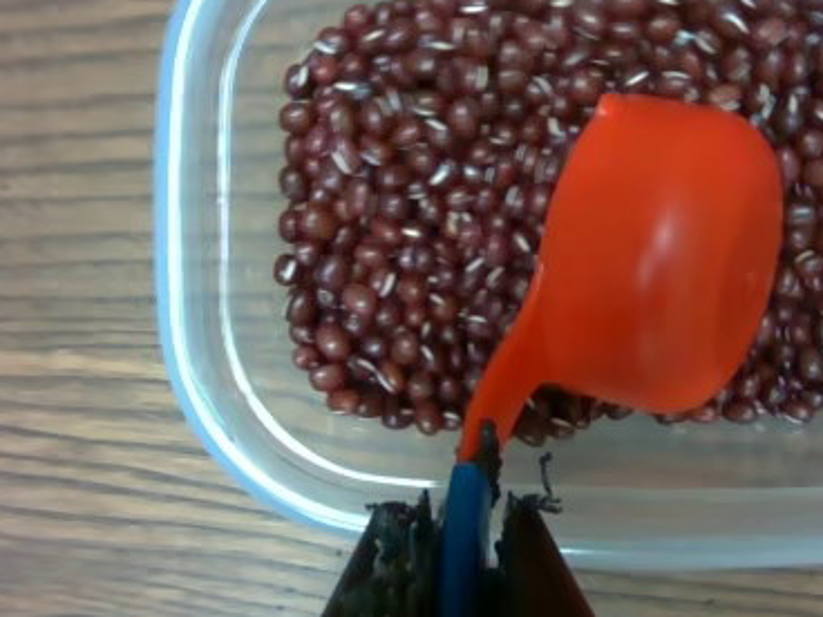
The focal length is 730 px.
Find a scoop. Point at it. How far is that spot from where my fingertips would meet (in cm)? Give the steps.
Where the fingertips would meet: pixel (479, 545), depth ≈ 9.5 cm
Scoop: pixel (638, 318), depth ≈ 12.8 cm
Ahead = object depth − fingertip depth = 12.8 − 9.5 = 3.3 cm
Right of the fingertips ≈ 2.8 cm
Down from the fingertips ≈ -2.8 cm
Straight-line distance = √(ahead² + right² + down²) = √(3.3² + 2.8² + (-2.8)²) = 5.2 cm
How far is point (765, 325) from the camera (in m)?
0.152
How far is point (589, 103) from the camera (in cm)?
14.8
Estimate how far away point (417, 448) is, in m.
0.192
